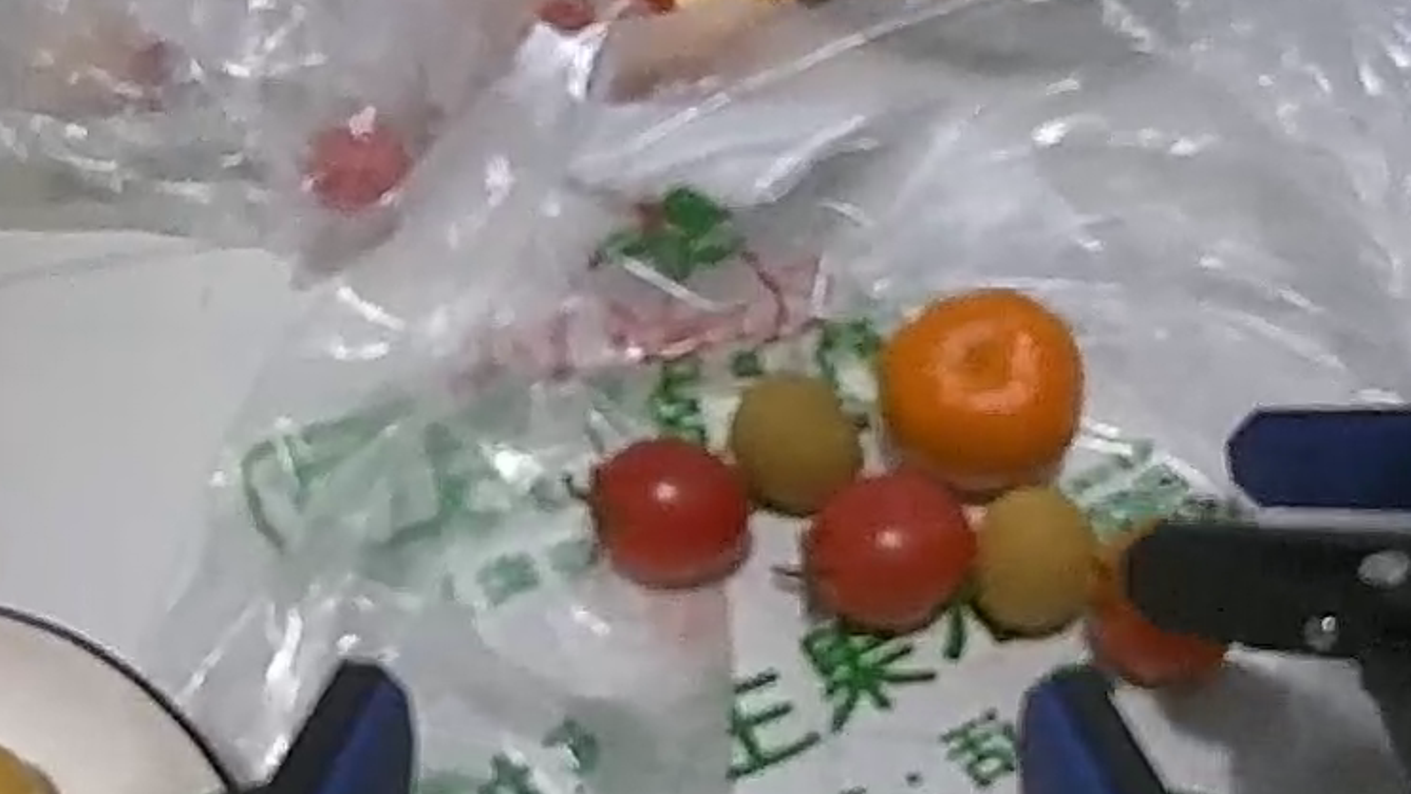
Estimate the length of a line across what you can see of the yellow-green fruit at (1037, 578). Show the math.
Real size ~ 2.6 cm
Endpoints: (1037, 487), (1037, 633)
Apparent size = 633 - 487 = 146 px
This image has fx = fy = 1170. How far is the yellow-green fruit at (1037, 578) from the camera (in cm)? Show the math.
Depth = focal length * real size / apparent size = 1170 * 2.6 / 146 = 20.8 cm
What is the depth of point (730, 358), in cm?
25.1
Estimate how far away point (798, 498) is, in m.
0.222
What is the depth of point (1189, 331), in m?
0.255
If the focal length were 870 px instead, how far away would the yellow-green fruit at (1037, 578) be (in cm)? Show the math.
Depth = focal length * real size / apparent size = 870 * 2.6 / 146 = 15.5 cm
